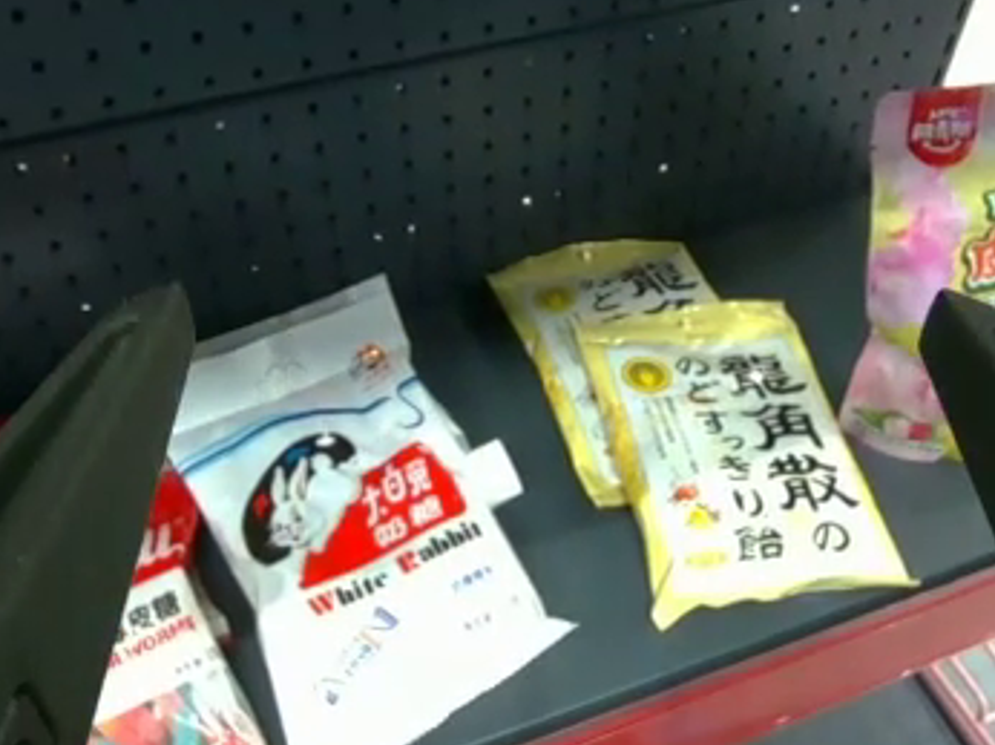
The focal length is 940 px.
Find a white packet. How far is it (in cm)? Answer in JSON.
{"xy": [317, 455], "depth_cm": 46.2}
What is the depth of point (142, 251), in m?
0.516
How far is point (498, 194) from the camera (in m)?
0.575
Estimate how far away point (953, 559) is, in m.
0.485
